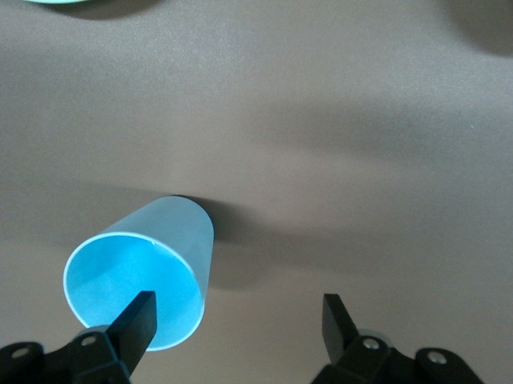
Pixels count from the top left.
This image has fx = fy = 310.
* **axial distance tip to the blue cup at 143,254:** 7.4 centimetres.
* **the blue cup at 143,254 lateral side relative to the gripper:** Left.
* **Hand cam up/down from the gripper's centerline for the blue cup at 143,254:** Up.
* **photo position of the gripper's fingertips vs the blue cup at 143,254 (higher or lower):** Lower.
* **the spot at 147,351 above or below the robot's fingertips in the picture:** Below.
